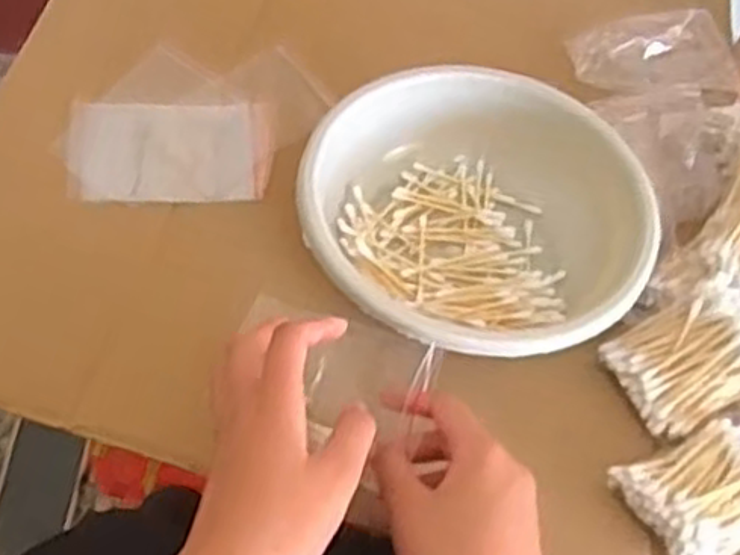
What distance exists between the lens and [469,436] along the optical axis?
1.408 ft

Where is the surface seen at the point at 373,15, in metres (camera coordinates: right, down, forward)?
(0.001, -0.198, 0.710)

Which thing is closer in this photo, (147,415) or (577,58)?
(147,415)

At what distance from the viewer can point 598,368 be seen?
0.55 m

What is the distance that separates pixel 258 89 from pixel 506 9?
21.6cm

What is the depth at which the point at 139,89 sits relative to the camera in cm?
62.4

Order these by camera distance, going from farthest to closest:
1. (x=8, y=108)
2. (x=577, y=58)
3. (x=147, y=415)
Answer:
(x=577, y=58)
(x=8, y=108)
(x=147, y=415)

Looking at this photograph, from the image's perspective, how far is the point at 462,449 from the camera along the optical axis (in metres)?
0.42

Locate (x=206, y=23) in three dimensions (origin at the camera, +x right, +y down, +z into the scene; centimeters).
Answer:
(-11.8, -18.4, 66.0)

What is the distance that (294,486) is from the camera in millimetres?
374

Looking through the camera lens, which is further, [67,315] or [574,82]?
[574,82]

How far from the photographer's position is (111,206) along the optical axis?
0.58 m

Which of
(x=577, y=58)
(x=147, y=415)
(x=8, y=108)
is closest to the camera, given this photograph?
(x=147, y=415)

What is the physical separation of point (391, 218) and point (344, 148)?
6.2cm

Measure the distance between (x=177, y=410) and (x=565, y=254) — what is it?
0.25 meters

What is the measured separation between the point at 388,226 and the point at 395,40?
18.2cm

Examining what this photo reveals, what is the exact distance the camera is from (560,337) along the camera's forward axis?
0.50 m

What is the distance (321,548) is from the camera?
0.37 m

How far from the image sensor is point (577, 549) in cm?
50.2

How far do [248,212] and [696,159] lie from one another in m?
0.30

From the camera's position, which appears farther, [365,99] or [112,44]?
[112,44]

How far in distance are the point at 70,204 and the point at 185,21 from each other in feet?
0.56

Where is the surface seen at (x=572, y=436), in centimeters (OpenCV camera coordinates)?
(10.7, 8.6, 53.1)
